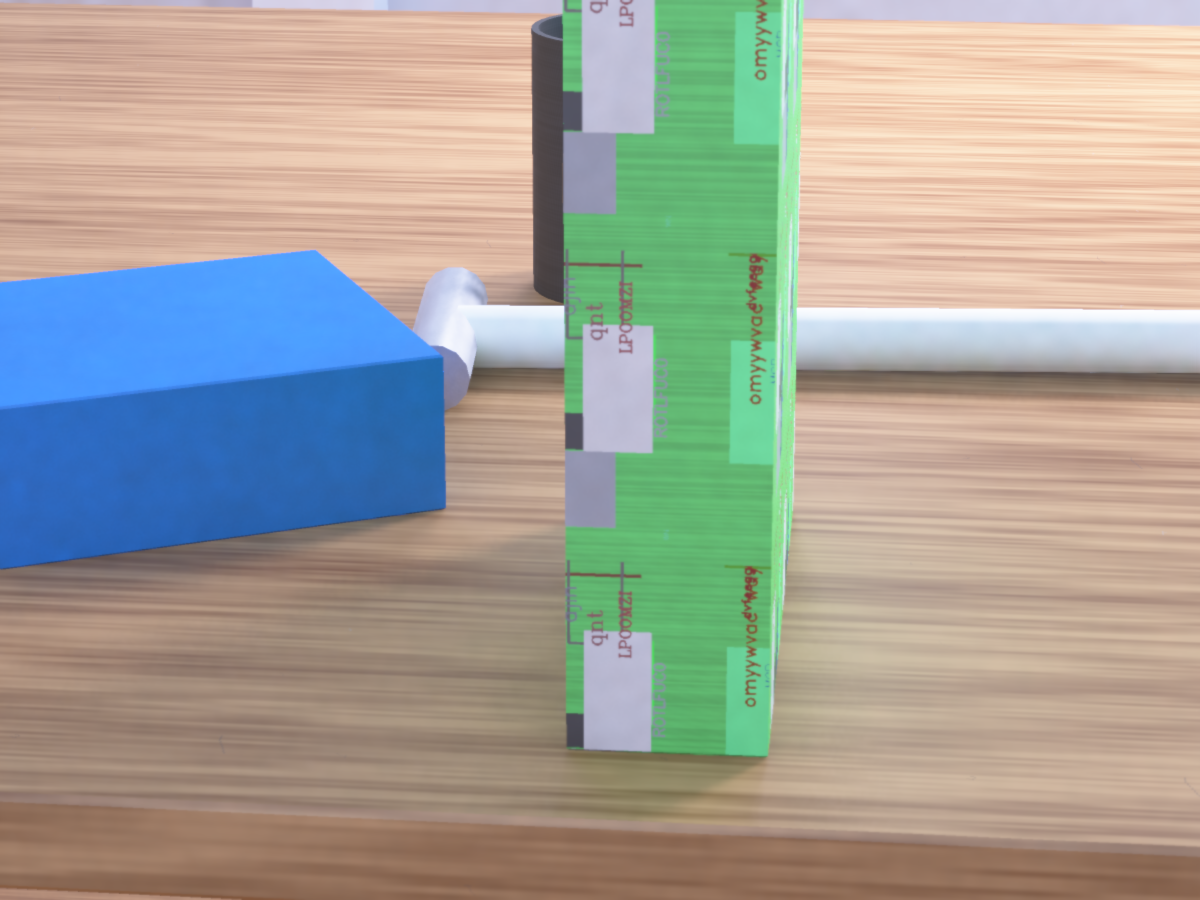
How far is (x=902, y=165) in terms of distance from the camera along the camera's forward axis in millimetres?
1564

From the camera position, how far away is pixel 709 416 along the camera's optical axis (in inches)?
33.86

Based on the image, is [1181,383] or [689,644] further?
[1181,383]

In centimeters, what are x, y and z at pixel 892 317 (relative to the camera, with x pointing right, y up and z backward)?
(11.5, 5.2, -122.6)

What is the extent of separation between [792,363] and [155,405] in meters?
0.212

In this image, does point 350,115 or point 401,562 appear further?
point 350,115

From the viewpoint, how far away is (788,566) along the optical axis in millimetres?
1036

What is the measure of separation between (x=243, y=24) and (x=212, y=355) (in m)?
0.873

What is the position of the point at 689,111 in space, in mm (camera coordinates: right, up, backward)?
(24, 91, -833)

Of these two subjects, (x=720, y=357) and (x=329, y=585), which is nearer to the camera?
(x=720, y=357)

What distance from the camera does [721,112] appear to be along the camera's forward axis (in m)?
0.832

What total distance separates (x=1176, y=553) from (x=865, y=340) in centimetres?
21.2

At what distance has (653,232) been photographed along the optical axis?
2.770 ft

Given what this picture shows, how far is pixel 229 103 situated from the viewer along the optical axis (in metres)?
1.700

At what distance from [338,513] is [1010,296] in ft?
1.274

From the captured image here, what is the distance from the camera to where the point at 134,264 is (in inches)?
54.75

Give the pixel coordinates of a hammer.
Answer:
(837,337)

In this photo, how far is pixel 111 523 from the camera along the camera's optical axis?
41.06 inches
